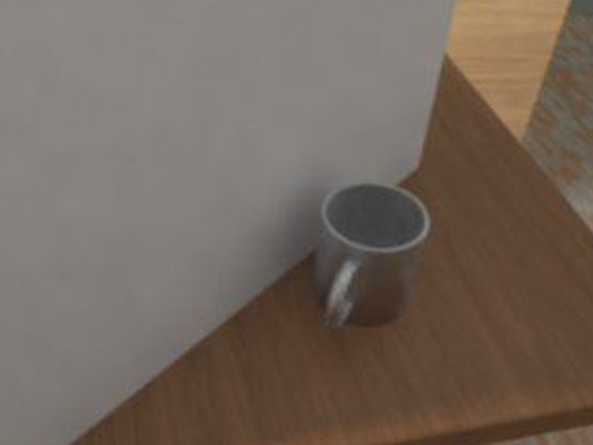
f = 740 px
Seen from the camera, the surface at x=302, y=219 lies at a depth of 22.9 in.
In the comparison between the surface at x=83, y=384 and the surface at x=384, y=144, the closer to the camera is the surface at x=83, y=384.
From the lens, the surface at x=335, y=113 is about 21.4 in away.
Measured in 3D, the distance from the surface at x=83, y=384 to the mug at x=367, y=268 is 8.2 in.
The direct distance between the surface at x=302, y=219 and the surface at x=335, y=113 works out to 3.5 in.
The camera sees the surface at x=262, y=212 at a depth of 20.7 in.
